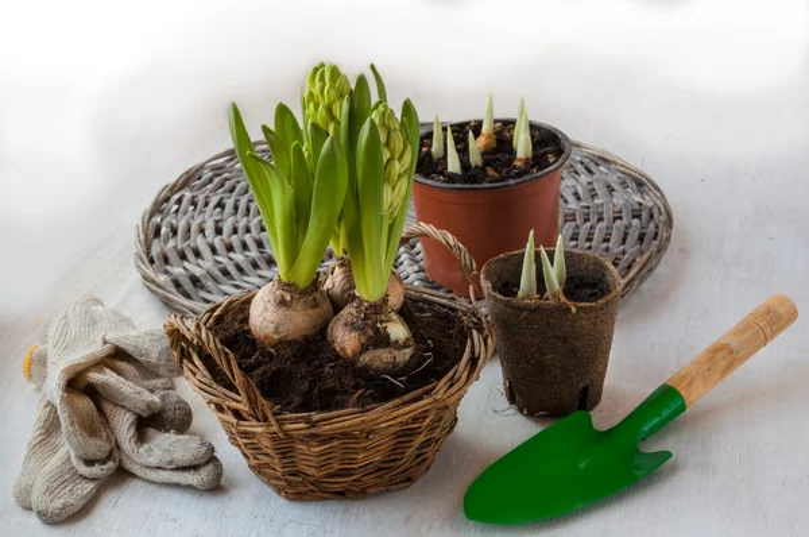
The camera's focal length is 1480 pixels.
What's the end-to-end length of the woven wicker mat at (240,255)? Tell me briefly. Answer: 445 mm, roughly.
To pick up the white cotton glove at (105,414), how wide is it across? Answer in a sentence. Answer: It's about 100 mm across.
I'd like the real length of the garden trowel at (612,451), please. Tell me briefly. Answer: Maybe 242 mm.
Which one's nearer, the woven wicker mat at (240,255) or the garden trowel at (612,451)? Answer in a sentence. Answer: The garden trowel is closest.
